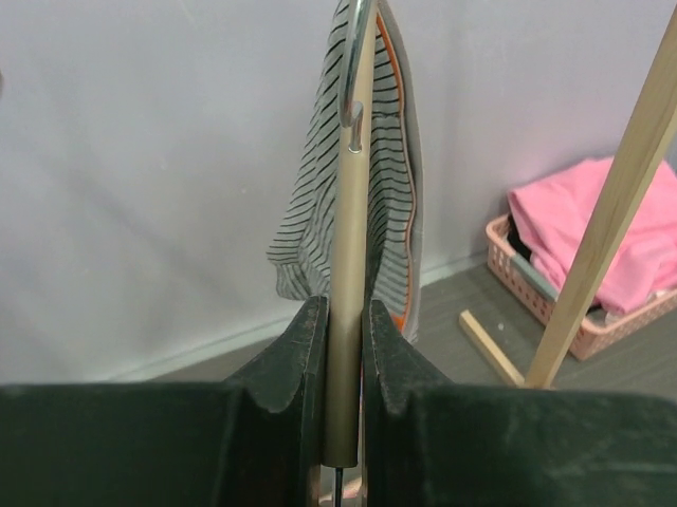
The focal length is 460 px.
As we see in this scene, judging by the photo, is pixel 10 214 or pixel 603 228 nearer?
pixel 603 228

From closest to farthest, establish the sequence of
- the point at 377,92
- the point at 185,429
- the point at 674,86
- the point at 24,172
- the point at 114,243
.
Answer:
the point at 185,429 < the point at 377,92 < the point at 674,86 < the point at 24,172 < the point at 114,243

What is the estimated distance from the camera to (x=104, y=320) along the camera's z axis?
57.2 centimetres

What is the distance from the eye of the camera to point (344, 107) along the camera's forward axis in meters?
0.149

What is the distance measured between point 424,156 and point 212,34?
280mm

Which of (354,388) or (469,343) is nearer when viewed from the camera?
(354,388)

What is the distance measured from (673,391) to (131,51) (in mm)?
684

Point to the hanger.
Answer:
(349, 211)

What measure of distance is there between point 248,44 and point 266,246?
0.244 m

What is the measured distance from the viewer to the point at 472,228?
0.679 metres

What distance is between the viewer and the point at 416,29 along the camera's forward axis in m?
0.445

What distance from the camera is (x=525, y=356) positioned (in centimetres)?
58.9

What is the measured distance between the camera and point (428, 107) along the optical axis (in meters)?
0.511

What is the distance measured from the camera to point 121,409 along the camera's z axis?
0.110ft

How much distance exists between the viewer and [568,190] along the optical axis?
62.2 cm

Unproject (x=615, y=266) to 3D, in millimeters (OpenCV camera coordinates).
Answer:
(353, 17, 572)

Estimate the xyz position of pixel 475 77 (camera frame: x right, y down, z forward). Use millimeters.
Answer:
(152, -195, 504)

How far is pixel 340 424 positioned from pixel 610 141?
69.4 cm
